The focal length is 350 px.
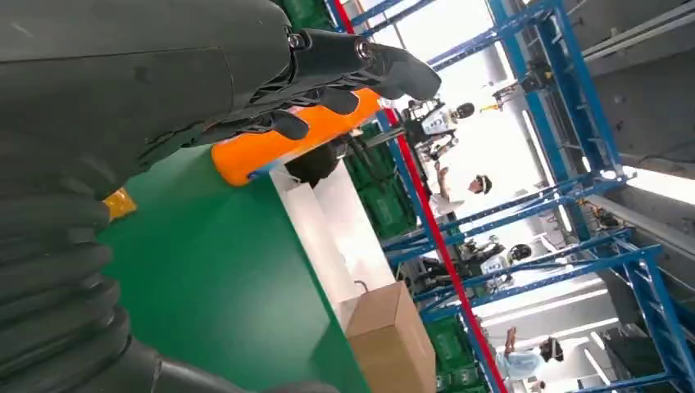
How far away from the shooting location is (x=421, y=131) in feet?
12.45

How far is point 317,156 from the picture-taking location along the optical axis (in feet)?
2.48

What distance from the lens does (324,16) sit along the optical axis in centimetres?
234.5
